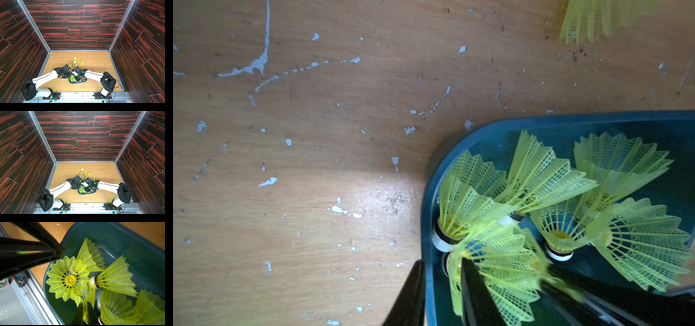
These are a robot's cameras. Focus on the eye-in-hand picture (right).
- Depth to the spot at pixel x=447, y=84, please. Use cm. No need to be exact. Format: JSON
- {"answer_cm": 14}
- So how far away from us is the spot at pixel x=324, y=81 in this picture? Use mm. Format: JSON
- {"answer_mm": 126}
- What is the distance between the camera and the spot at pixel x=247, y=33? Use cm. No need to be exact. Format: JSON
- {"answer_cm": 11}
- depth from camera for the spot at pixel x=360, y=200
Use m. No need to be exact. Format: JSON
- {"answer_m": 0.15}
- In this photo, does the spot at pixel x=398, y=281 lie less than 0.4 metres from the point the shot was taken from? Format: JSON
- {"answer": true}
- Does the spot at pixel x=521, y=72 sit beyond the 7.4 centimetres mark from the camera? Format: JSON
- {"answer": true}
